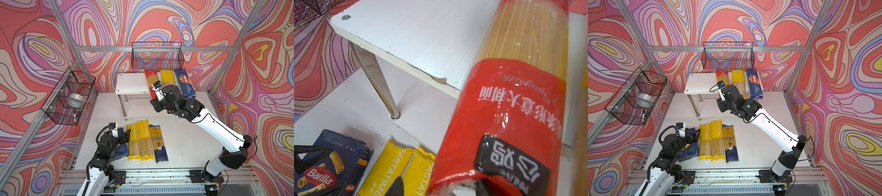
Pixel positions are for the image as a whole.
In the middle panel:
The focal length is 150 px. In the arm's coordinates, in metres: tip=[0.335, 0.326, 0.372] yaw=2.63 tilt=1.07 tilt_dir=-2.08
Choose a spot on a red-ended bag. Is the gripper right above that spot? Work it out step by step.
Red-ended bag: at (509, 104)
Spot straight below the gripper: (435, 184)
Error right in the picture ≈ 0.047 m
Error up in the picture ≈ 0.038 m
Picture right, in the arm's axes = (cos(yaw), sin(yaw)) = (cos(2.63), sin(2.63)) = (-0.872, 0.490)
Picture up, in the arm's axes = (-sin(yaw), cos(yaw)) = (-0.490, -0.872)
Move = error right × picture right + error up × picture up = 0.047 × (-0.872, 0.490) + 0.038 × (-0.490, -0.872) = (-0.060, -0.010) m
New position = tip + move = (0.335, 0.326) + (-0.060, -0.010) = (0.275, 0.316) m
Distance to move = √((-0.060)² + (-0.010)²) = 0.061 m
Lined up (within 0.02 m)? 0.061 ≥ 0.02, so no
